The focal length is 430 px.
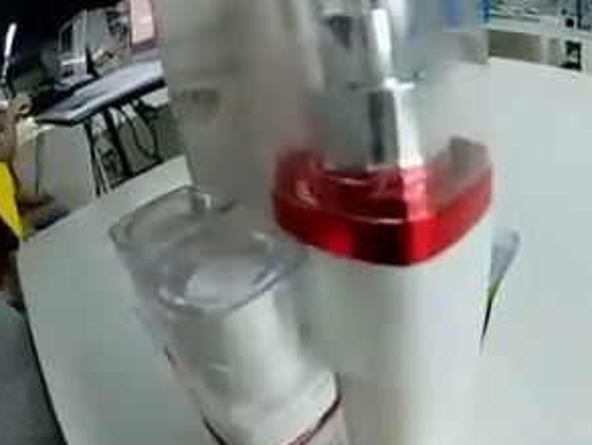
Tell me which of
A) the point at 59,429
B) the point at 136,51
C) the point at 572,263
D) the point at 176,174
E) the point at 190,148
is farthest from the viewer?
the point at 136,51

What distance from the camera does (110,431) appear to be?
189mm

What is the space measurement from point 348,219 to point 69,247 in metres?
0.427

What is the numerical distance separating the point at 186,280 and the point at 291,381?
0.028 m

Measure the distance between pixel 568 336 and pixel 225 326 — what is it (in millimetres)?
196

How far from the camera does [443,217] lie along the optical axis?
2.63 inches

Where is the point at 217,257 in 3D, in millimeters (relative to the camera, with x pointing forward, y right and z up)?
(78, -15, -6)

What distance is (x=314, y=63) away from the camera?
0.069 metres

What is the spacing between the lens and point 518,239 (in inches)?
10.46

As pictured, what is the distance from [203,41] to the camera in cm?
9.7

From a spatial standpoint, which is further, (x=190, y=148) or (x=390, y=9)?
(x=190, y=148)

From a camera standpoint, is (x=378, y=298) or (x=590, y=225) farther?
(x=590, y=225)

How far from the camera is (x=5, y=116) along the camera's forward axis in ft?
4.210

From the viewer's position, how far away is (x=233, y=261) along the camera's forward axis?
0.076m

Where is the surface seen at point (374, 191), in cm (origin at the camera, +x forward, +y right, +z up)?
(6.8, 1.3, 0.5)

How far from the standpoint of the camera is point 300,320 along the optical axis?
0.076m

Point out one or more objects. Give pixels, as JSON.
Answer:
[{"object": "clear cap", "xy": [233, 344]}]
